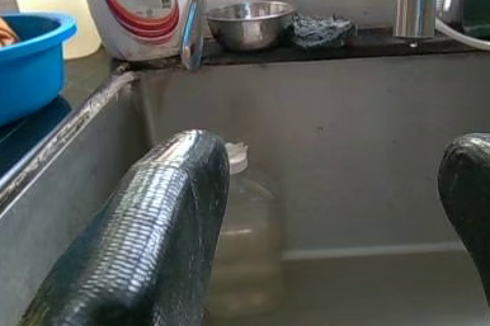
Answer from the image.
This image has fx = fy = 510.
From the image, the width of the shiny bowl at (251, 26) is estimated at 74 mm.
By my estimate, the shiny bowl at (251, 26) is 466 mm from the camera.
